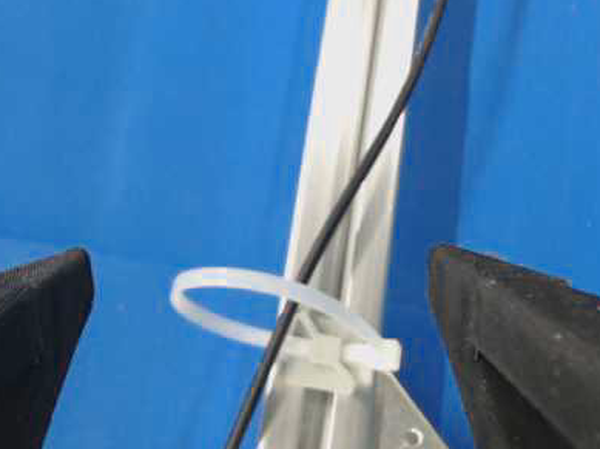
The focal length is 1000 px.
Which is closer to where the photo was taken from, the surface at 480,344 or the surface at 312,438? The surface at 480,344.
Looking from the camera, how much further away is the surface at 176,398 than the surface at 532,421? Around 174 mm.
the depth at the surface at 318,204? Around 302 mm.
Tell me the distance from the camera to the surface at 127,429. Around 298 mm.
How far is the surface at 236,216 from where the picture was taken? Around 328 mm.
